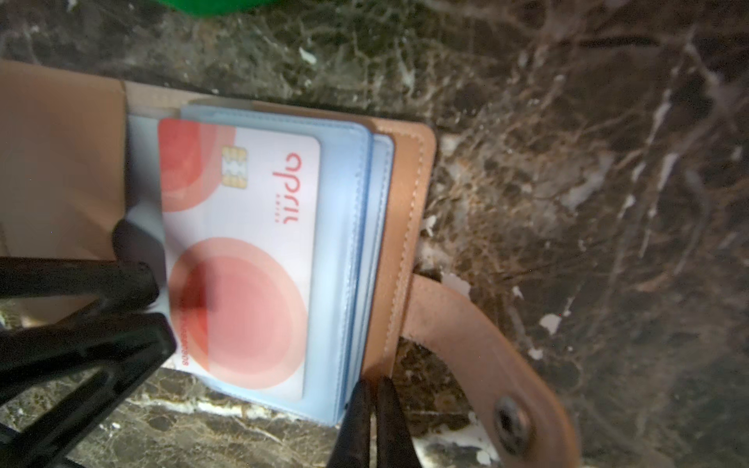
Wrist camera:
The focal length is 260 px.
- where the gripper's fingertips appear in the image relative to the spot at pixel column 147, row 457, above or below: above
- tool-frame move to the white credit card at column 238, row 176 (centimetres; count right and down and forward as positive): -4, -7, 1
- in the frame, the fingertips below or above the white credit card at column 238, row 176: below
